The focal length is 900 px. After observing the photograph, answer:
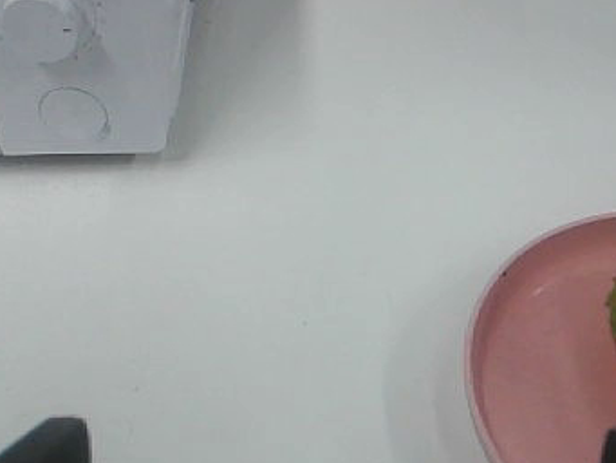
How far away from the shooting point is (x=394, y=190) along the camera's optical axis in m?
0.503

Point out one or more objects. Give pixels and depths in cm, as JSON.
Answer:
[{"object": "plate", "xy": [551, 375], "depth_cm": 40.8}]

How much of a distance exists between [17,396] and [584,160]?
325mm

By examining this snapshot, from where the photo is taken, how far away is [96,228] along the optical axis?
0.501m

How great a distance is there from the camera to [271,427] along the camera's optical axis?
403mm

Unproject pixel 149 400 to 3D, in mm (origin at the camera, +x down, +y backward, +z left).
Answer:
(78, -419, 73)

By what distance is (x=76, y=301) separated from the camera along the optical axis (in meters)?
0.465

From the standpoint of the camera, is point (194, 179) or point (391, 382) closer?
point (391, 382)

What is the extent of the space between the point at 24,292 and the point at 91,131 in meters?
0.096

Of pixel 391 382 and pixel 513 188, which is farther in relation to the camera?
pixel 513 188

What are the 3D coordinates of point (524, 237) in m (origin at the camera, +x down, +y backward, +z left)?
(0.003, -0.471, -0.114)

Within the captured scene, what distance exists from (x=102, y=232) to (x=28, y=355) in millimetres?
84

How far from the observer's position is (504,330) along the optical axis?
0.420 meters

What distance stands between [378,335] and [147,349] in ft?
0.367

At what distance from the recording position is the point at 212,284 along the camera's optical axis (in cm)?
46.6

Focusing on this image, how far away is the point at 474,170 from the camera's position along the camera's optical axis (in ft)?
1.668

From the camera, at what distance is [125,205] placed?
0.512 m

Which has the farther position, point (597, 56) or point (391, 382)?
point (597, 56)
